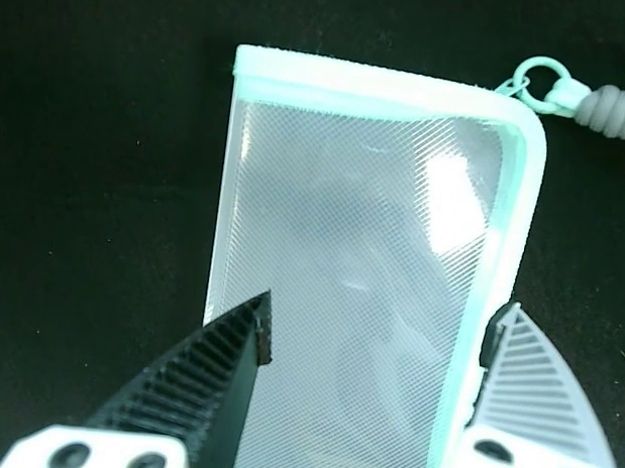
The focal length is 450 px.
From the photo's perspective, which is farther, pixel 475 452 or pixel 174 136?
pixel 174 136

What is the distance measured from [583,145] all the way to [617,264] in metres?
0.057

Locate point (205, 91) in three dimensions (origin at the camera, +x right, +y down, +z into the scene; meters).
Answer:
(-0.052, -0.070, 0.224)

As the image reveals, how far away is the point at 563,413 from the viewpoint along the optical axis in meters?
0.085

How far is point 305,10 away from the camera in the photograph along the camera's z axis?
8.30 inches

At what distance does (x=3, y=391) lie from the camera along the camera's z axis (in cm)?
27.0

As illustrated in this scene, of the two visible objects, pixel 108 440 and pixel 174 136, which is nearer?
pixel 108 440

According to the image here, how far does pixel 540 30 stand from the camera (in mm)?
197

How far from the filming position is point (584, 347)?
0.219 meters

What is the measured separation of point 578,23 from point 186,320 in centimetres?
23.2

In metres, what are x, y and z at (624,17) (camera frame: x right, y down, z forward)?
(0.133, -0.092, 0.193)

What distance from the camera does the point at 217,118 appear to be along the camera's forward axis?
0.225 m

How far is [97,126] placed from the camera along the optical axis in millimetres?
235

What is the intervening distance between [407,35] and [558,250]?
4.75 inches

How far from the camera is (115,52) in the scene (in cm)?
22.8

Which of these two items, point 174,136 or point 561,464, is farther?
point 174,136

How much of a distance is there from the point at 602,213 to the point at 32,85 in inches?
11.24
